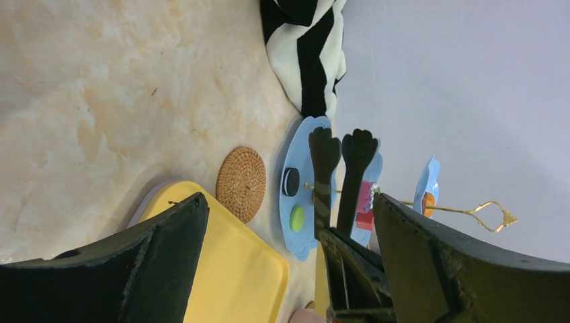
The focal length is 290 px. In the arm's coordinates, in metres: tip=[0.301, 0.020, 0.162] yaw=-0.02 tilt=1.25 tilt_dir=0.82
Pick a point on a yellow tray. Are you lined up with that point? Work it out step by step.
Yellow tray: pixel (242, 272)
Going straight down, the gripper lands at: (111, 179)
Gap right in the picture ≈ 0.161 m
Gap up in the picture ≈ -0.140 m
Picture right, in the arm's axes = (cos(yaw), sin(yaw)) = (cos(-0.02), sin(-0.02)) = (1.000, -0.020)
Picture up, in the arm's axes = (-sin(yaw), cos(yaw)) = (0.020, 1.000)
Move = gap right · picture right + gap up · picture up = 0.161 · (1.000, -0.020) + (-0.140) · (0.020, 1.000) = (0.158, -0.143) m
Target = tip + move = (0.301, 0.020) + (0.158, -0.143) = (0.459, -0.123) m
Length of the move = √(0.158² + (-0.143)²) = 0.213 m
Lined up (within 0.02 m)? 0.213 ≥ 0.02, so no
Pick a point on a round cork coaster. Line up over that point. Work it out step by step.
Round cork coaster: pixel (242, 180)
Going straight down, the gripper lands at: (111, 179)
Gap right in the picture ≈ 0.158 m
Gap up in the picture ≈ -0.020 m
Picture right, in the arm's axes = (cos(yaw), sin(yaw)) = (cos(-0.02), sin(-0.02)) = (1.000, -0.020)
Picture up, in the arm's axes = (-sin(yaw), cos(yaw)) = (0.020, 1.000)
Move = gap right · picture right + gap up · picture up = 0.158 · (1.000, -0.020) + (-0.020) · (0.020, 1.000) = (0.158, -0.023) m
Target = tip + move = (0.301, 0.020) + (0.158, -0.023) = (0.459, -0.003) m
Length of the move = √(0.158² + (-0.023)²) = 0.160 m
Already lined up (within 0.02 m)? 0.160 ≥ 0.02, so no
